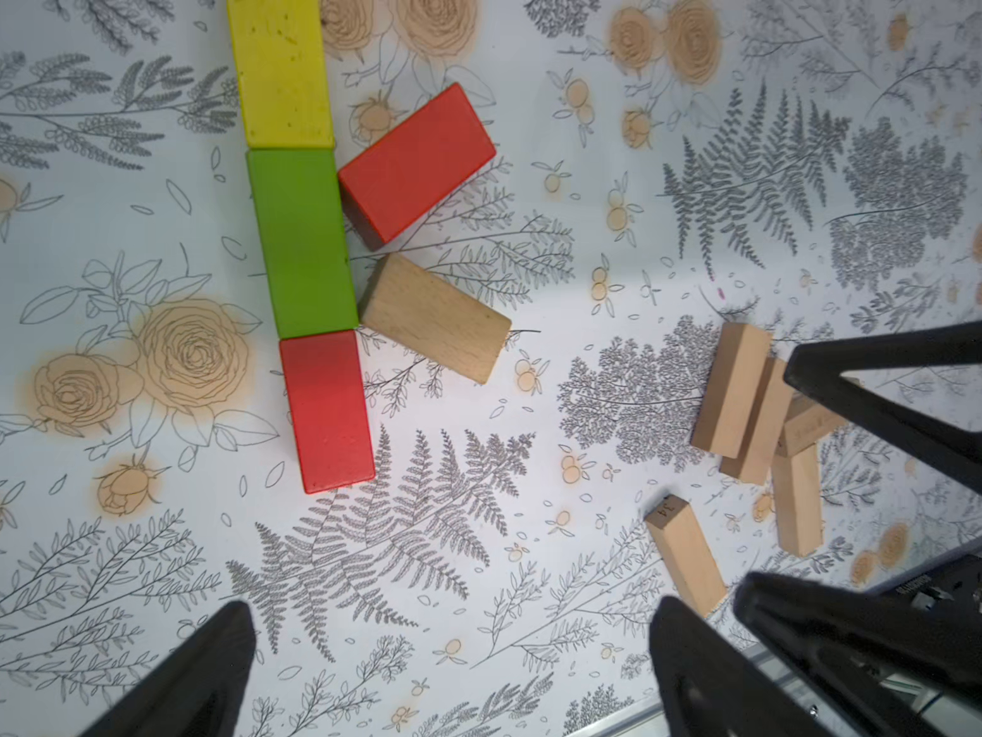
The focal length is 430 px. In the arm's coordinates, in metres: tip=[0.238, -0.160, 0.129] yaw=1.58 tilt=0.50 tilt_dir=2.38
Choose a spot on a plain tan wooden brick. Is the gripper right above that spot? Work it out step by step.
Plain tan wooden brick: pixel (416, 309)
Spot straight below the gripper: (371, 485)
Offset right in the picture ≈ 0.019 m
Offset up in the picture ≈ 0.066 m
Picture right, in the arm's axes = (cos(yaw), sin(yaw)) = (cos(1.58), sin(1.58)) = (-0.009, 1.000)
Picture up, in the arm's axes = (-sin(yaw), cos(yaw)) = (-1.000, -0.009)
Move = offset right × picture right + offset up × picture up = 0.019 × (-0.009, 1.000) + 0.066 × (-1.000, -0.009) = (-0.066, 0.018) m
New position = tip + move = (0.238, -0.160) + (-0.066, 0.018) = (0.172, -0.142) m
Distance to move = √((-0.066)² + 0.018²) = 0.068 m
Lined up (within 0.02 m)? 0.068 ≥ 0.02, so no
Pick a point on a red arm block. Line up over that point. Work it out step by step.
Red arm block: pixel (403, 175)
Spot straight below the gripper: (371, 485)
Offset right in the picture ≈ 0.014 m
Offset up in the picture ≈ 0.113 m
Picture right, in the arm's axes = (cos(yaw), sin(yaw)) = (cos(1.58), sin(1.58)) = (-0.009, 1.000)
Picture up, in the arm's axes = (-sin(yaw), cos(yaw)) = (-1.000, -0.009)
Move = offset right × picture right + offset up × picture up = 0.014 × (-0.009, 1.000) + 0.113 × (-1.000, -0.009) = (-0.113, 0.013) m
New position = tip + move = (0.238, -0.160) + (-0.113, 0.013) = (0.125, -0.147) m
Distance to move = √((-0.113)² + 0.013²) = 0.114 m
Lined up to begin with (within 0.02 m)? 0.114 ≥ 0.02, so no
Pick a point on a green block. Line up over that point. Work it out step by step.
Green block: pixel (293, 175)
Spot straight below the gripper: (371, 485)
Offset right in the picture ≈ -0.025 m
Offset up in the picture ≈ 0.109 m
Picture right, in the arm's axes = (cos(yaw), sin(yaw)) = (cos(1.58), sin(1.58)) = (-0.009, 1.000)
Picture up, in the arm's axes = (-sin(yaw), cos(yaw)) = (-1.000, -0.009)
Move = offset right × picture right + offset up × picture up = -0.025 × (-0.009, 1.000) + 0.109 × (-1.000, -0.009) = (-0.109, -0.026) m
New position = tip + move = (0.238, -0.160) + (-0.109, -0.026) = (0.129, -0.186) m
Distance to move = √((-0.109)² + (-0.026)²) = 0.112 m
Lined up to begin with (within 0.02 m)? 0.112 ≥ 0.02, so no
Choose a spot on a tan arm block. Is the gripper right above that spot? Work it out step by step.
Tan arm block: pixel (745, 341)
Spot straight below the gripper: (371, 485)
Offset right in the picture ≈ 0.223 m
Offset up in the picture ≈ 0.050 m
Picture right, in the arm's axes = (cos(yaw), sin(yaw)) = (cos(1.58), sin(1.58)) = (-0.009, 1.000)
Picture up, in the arm's axes = (-sin(yaw), cos(yaw)) = (-1.000, -0.009)
Move = offset right × picture right + offset up × picture up = 0.223 × (-0.009, 1.000) + 0.050 × (-1.000, -0.009) = (-0.052, 0.223) m
New position = tip + move = (0.238, -0.160) + (-0.052, 0.223) = (0.186, 0.063) m
Distance to move = √((-0.052)² + 0.223²) = 0.229 m
Lined up (within 0.02 m)? 0.229 ≥ 0.02, so no
